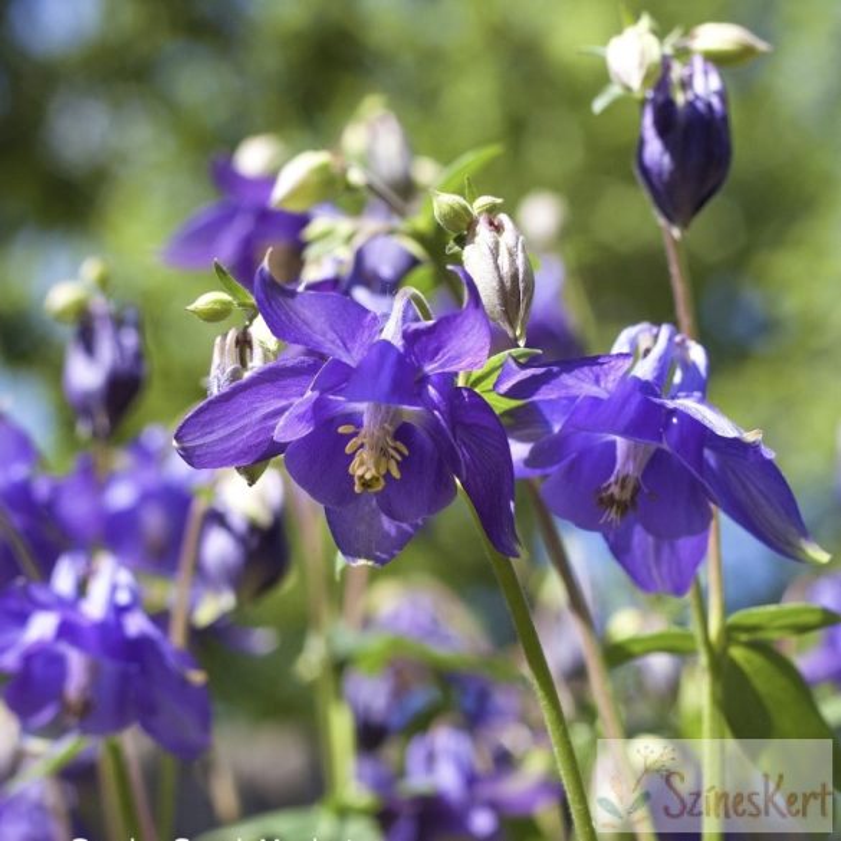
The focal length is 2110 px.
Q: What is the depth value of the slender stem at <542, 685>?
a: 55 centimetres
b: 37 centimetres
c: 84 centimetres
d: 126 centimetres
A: b
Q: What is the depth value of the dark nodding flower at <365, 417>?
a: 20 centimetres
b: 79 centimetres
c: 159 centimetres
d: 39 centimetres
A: d
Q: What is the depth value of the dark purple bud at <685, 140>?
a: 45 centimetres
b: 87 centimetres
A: a
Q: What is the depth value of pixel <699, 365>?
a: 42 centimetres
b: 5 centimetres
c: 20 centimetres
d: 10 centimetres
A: a
